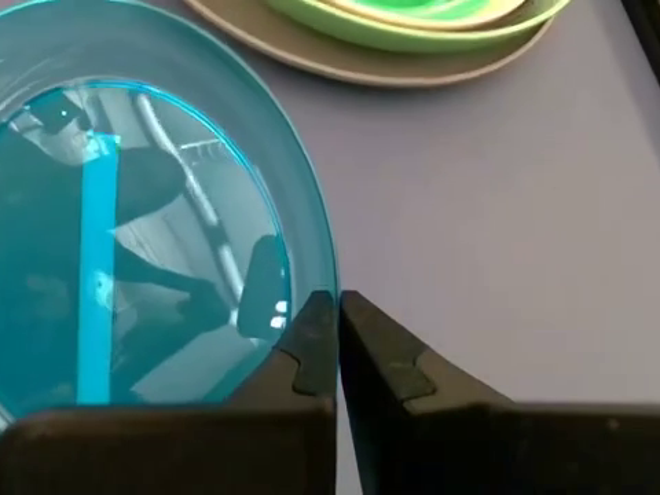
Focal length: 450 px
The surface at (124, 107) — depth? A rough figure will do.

13cm.

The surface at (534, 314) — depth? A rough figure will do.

22cm.

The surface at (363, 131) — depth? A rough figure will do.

22cm.

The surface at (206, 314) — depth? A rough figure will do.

13cm.

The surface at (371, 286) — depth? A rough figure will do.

20cm.

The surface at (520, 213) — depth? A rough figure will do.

23cm.

